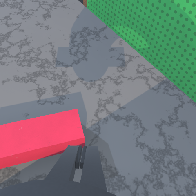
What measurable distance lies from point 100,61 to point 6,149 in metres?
0.203

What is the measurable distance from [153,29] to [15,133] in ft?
1.585

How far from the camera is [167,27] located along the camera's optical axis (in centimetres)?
50.2

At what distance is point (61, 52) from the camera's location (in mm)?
337

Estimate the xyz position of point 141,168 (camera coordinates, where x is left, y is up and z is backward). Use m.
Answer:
(-0.054, -0.088, -0.232)

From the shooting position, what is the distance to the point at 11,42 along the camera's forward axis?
342 millimetres

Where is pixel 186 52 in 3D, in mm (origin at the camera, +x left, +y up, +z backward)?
(-231, 118, -492)

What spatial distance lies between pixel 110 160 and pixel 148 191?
0.056 metres

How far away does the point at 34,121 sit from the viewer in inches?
8.73

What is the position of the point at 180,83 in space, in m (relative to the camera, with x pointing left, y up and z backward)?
(-0.245, 0.043, -0.556)

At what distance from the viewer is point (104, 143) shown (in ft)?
0.810

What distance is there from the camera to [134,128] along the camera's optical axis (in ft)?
0.859

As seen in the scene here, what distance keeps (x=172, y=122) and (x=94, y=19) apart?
0.263m

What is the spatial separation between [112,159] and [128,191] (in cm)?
4.0

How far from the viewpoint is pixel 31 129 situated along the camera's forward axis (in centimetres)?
21.6

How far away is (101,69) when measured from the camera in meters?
0.318

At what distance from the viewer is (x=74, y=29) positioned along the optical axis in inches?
14.71
